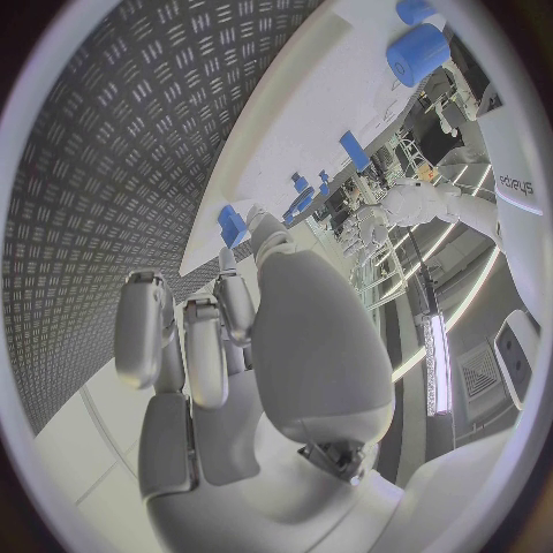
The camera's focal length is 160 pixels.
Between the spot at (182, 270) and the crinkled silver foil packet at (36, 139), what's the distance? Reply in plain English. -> I don't see a crinkled silver foil packet.
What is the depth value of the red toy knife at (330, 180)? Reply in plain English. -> This photo doesn't show any red toy knife.
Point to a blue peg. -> (230, 220)
